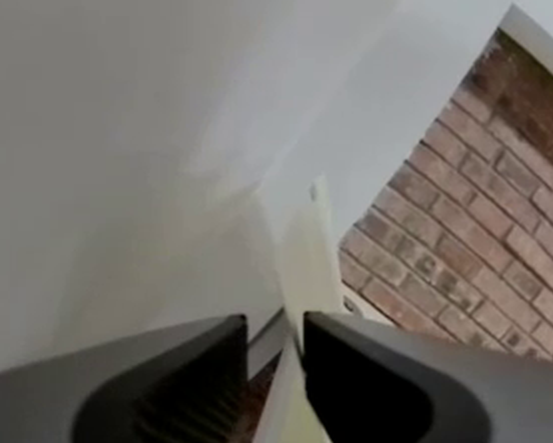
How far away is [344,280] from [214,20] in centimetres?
63.5

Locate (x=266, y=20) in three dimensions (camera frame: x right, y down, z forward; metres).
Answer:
(-0.005, -0.114, 0.147)

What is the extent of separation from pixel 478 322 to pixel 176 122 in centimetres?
78.1

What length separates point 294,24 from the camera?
0.17 metres

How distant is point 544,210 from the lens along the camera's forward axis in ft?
1.88

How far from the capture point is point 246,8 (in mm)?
126

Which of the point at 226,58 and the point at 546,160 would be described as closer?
the point at 226,58

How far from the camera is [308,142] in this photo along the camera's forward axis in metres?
0.45

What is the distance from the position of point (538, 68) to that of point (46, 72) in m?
0.88

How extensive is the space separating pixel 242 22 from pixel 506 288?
78.4cm

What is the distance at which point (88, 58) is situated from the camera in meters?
0.08

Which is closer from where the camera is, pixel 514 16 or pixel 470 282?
pixel 514 16

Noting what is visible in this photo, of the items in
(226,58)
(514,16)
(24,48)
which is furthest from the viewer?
(514,16)

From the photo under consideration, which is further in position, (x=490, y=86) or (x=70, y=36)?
(x=490, y=86)

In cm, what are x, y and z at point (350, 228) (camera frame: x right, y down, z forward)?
(16.3, 1.7, 65.8)

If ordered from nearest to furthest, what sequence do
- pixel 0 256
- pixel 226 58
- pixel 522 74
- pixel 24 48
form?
pixel 24 48 < pixel 0 256 < pixel 226 58 < pixel 522 74

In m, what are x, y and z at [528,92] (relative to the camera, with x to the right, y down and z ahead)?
(0.590, -0.274, 0.535)

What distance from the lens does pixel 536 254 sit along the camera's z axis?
59.0 centimetres

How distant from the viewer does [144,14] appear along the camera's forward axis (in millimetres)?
85

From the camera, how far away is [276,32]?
16.4 centimetres

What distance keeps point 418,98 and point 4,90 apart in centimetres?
49.4

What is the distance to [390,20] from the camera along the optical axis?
38.8cm

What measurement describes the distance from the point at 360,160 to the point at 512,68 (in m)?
0.49
